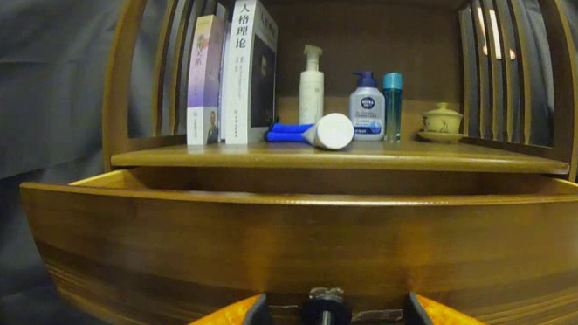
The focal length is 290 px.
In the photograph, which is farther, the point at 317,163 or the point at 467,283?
the point at 317,163

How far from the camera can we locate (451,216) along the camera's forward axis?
0.12 metres

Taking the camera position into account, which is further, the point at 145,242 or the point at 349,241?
the point at 145,242

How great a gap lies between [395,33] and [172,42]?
0.46 m

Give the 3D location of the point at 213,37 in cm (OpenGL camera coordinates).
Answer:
(-12.9, 22.8, -40.7)

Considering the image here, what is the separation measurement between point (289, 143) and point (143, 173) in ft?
0.65

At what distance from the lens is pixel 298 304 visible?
0.459 feet

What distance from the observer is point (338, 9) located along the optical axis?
1.832 feet

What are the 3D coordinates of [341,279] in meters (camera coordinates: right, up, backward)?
(0.025, -0.069, -0.134)

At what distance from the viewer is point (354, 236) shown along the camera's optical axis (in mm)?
130

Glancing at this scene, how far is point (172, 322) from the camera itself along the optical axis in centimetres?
15.9

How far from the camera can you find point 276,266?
139mm

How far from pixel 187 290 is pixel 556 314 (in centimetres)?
26.7

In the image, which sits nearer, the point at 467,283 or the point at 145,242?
the point at 467,283

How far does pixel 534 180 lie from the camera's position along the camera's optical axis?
0.23 meters

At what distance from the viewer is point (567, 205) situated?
0.11 m

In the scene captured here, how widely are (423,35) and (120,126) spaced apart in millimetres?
603
